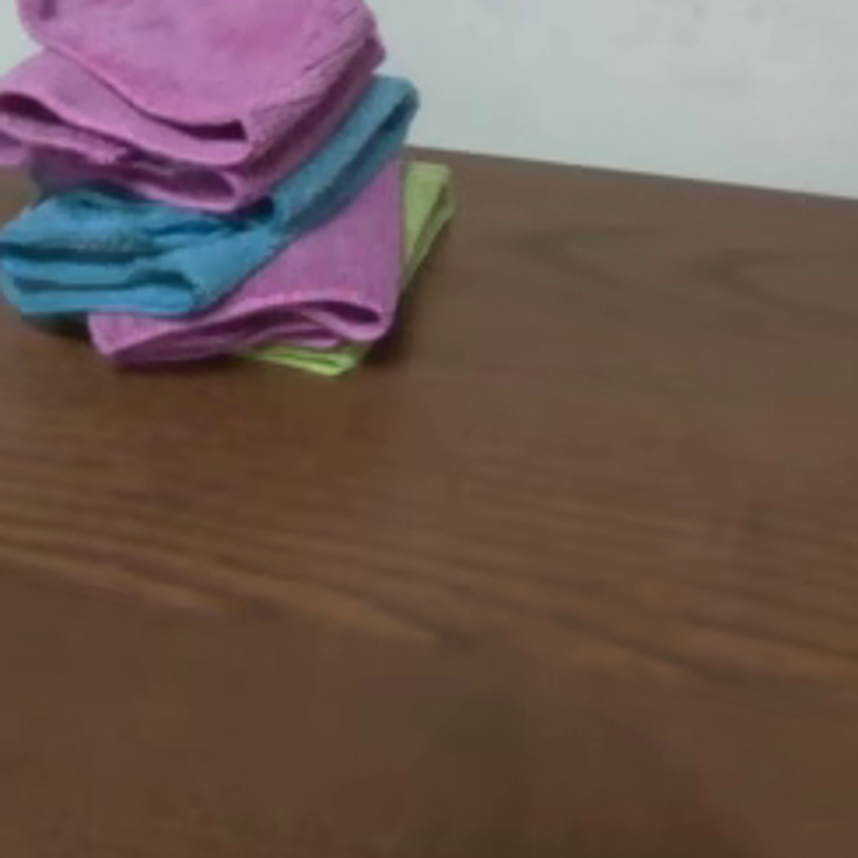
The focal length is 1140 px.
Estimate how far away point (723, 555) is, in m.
0.365
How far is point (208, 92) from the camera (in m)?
0.395
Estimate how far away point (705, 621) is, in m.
0.338
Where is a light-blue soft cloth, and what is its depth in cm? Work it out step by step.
Pixel: (99, 250)
Endpoints: (4, 295), (390, 158)
Size in the image = sqrt((390 - 4)^2 + (295 - 158)^2) = 410 px
Actual size: about 16.0 cm
Depth = focal length * actual size / size in the image = 1140 * 16.0 / 410 = 44.5 cm
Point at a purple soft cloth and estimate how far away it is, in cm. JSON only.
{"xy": [316, 299], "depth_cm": 40.8}
